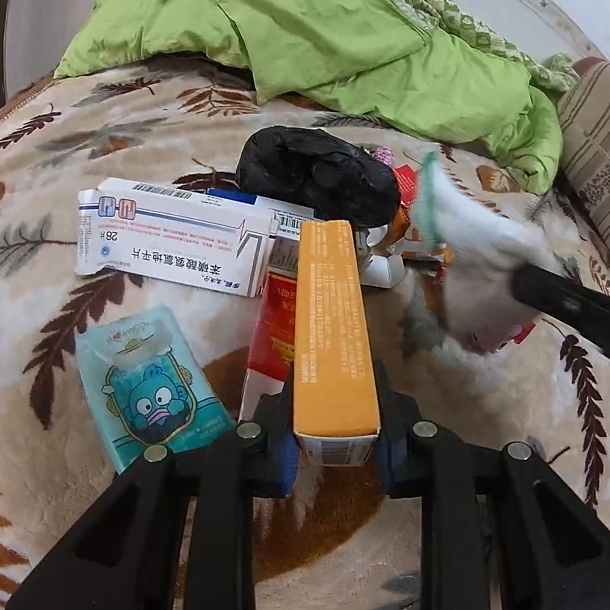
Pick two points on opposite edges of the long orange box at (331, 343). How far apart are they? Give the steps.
Real size ≈ 2.3 cm
Endpoints: (294, 343), (369, 343)
Apparent size = 369 − 294 = 75 px
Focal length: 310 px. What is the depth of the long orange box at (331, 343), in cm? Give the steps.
Distance from the camera = focal length × real size / apparent size = 310 × 2.3 / 75 = 9.5 cm
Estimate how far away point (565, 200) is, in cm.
62.1
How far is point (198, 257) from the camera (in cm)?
16.2
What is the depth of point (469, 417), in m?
0.171
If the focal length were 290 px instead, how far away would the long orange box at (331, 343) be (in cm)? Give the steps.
Distance from the camera = focal length × real size / apparent size = 290 × 2.3 / 75 = 8.9 cm
